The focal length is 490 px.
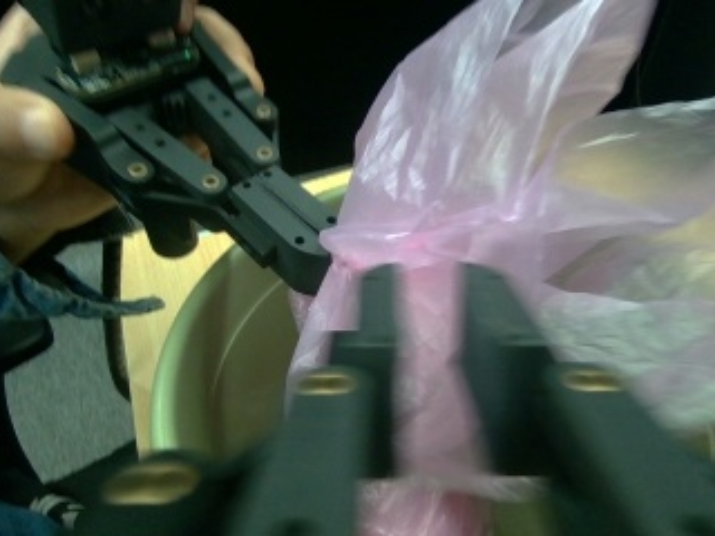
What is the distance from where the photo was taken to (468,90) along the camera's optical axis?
0.422 feet

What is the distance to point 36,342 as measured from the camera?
0.449 m

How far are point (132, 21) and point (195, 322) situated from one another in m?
0.108

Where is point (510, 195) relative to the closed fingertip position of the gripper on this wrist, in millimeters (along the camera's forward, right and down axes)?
(16, 25, -28)

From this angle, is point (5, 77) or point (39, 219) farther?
point (39, 219)

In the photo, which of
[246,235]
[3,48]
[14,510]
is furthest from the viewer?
[14,510]

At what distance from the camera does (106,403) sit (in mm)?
1154

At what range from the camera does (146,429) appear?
0.379m

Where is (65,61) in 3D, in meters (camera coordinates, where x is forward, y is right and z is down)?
(0.169, -0.098, -0.070)

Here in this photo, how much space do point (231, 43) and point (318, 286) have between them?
0.110 meters

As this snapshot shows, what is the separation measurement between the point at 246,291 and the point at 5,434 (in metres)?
0.365

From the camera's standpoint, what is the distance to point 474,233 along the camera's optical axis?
0.124 m

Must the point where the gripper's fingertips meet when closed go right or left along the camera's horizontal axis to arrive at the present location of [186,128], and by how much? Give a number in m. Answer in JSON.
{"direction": "left", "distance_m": 0.081}

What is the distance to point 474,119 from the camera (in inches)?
5.04

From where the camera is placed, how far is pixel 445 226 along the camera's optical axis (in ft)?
0.418

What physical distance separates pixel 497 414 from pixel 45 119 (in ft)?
0.524

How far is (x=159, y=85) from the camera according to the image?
0.178 metres

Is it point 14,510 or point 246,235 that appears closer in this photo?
point 246,235

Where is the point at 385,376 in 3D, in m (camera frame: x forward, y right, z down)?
(0.077, 0.005, 0.017)

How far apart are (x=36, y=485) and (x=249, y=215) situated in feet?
1.359

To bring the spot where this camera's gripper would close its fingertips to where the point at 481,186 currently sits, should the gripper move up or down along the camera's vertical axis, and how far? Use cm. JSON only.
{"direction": "up", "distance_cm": 3.1}

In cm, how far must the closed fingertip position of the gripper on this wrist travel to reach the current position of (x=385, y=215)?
3.5

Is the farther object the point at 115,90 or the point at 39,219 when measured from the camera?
the point at 39,219

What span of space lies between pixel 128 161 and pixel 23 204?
100 millimetres

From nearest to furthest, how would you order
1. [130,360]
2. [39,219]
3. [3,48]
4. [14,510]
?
[3,48] < [39,219] < [14,510] < [130,360]

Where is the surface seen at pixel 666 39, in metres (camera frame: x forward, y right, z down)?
(1.334, 0.891, -0.660)

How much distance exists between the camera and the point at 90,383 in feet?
3.914
